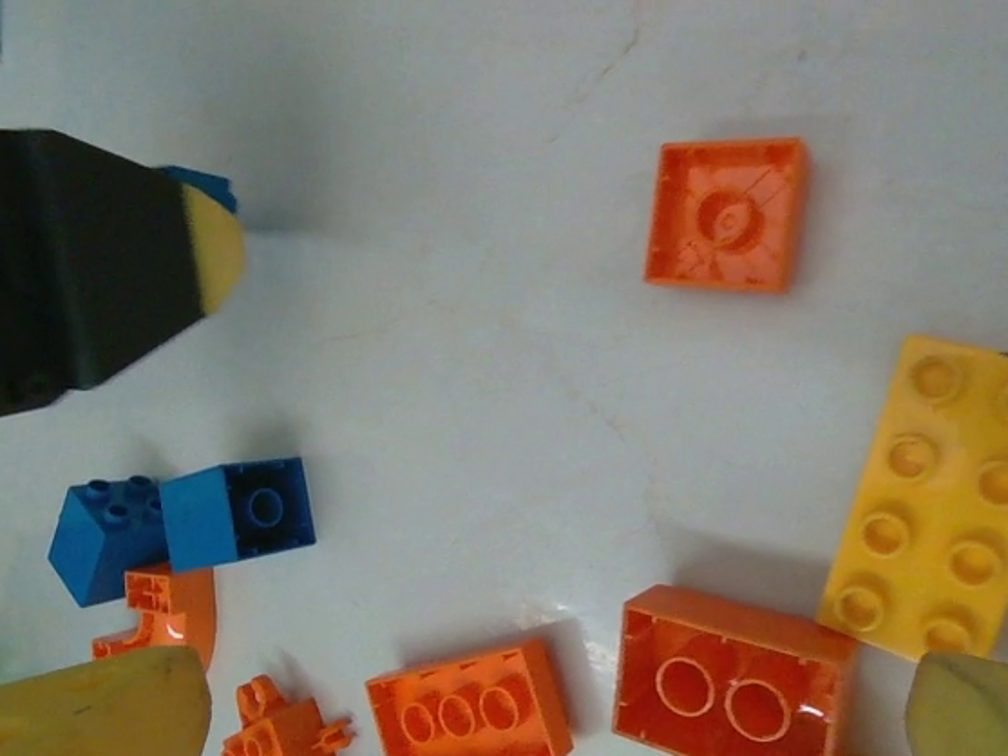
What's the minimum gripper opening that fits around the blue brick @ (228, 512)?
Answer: 1.2 inches.
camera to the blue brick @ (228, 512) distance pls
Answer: 8.8 inches.
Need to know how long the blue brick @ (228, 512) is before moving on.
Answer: 1.9 inches.
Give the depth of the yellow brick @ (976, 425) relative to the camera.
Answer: 5.3 inches.
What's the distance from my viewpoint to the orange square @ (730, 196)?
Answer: 6.2 inches.
